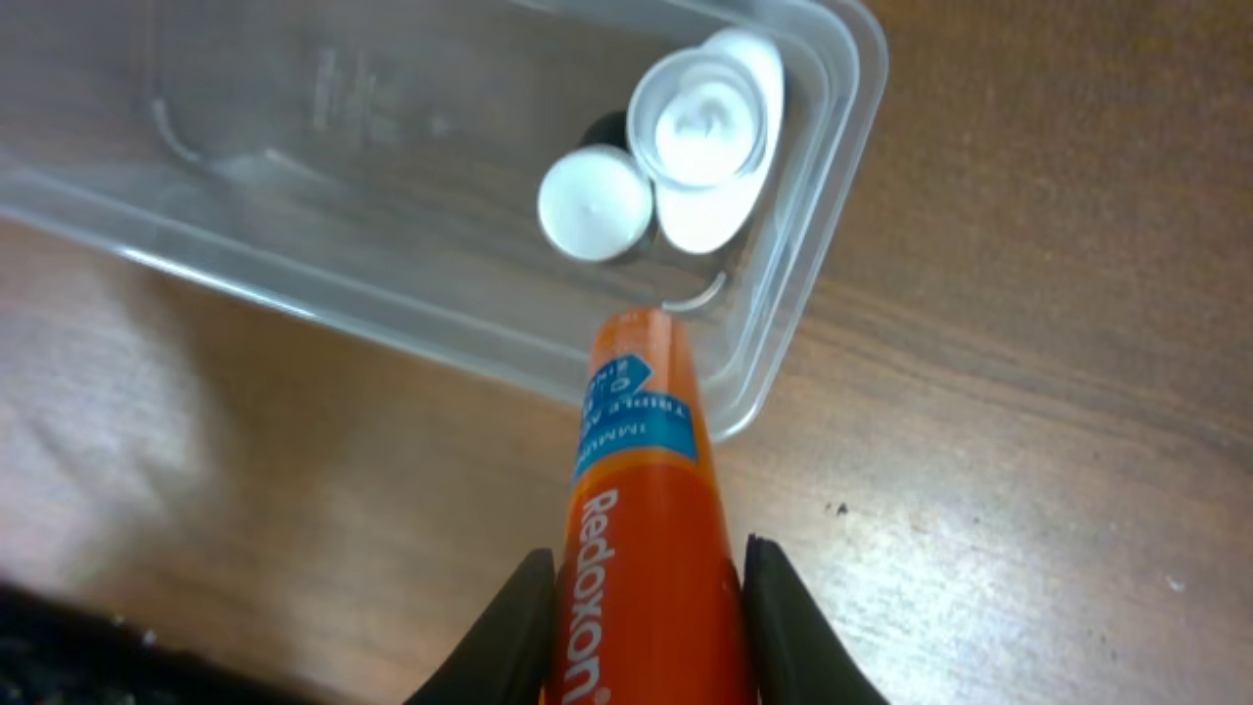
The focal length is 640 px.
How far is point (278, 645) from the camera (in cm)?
39.4
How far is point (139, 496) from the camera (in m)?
0.379
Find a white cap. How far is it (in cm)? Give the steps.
Location: (598, 187)
Edge pixels: (596, 145), (596, 261)
Span in the image = 261 − 145 = 116 px
Physical span ≈ 3.0 cm
Depth = focal length × physical span ÷ span in the image = 640 × 3.0 ÷ 116 = 16.6 cm
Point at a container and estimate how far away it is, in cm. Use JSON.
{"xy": [298, 147], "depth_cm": 29.9}
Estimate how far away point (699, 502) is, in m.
0.092
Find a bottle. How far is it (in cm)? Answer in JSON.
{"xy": [650, 643], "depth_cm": 7.0}
